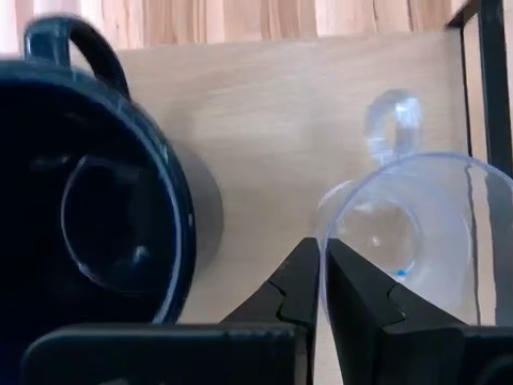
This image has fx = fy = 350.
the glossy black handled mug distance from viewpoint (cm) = 18
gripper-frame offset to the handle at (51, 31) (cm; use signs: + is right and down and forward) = (-9, -7, 3)
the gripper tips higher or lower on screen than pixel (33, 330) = higher
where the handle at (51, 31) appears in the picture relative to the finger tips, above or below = above
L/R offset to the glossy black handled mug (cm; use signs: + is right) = -13
